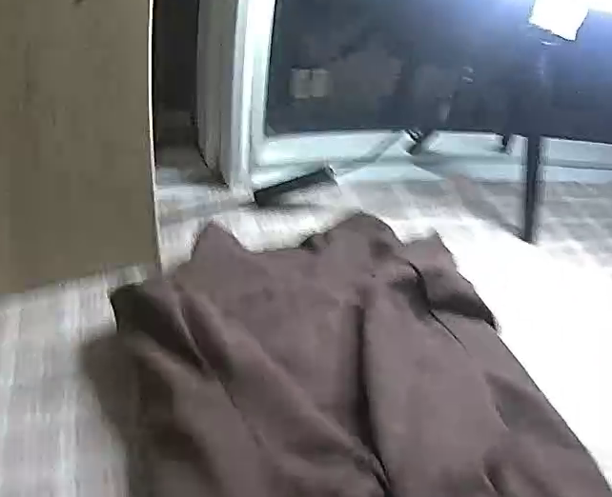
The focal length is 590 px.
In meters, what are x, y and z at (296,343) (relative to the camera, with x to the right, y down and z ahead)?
(-0.005, 0.047, 0.292)

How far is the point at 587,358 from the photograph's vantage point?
32.0 centimetres

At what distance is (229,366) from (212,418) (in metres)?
0.030

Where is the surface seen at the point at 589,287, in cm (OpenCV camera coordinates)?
(19.6, 2.1, 37.6)

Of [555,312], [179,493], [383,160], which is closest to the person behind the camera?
[179,493]

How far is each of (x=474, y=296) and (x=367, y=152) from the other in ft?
0.702

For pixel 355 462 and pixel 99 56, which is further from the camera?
pixel 99 56

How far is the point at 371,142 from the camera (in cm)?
51.2

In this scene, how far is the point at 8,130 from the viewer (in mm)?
351

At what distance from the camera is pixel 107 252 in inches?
15.97

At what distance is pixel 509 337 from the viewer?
331mm

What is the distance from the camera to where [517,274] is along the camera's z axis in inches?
14.98

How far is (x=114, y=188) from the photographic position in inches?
15.49

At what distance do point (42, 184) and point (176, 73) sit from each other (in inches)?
6.79

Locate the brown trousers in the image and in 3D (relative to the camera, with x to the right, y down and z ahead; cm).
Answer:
(315, 404), at (0.3, 6.9, 25.7)

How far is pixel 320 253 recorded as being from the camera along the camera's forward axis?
0.362 metres

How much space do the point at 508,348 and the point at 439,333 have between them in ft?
0.176

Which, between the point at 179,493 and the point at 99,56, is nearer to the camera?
the point at 179,493
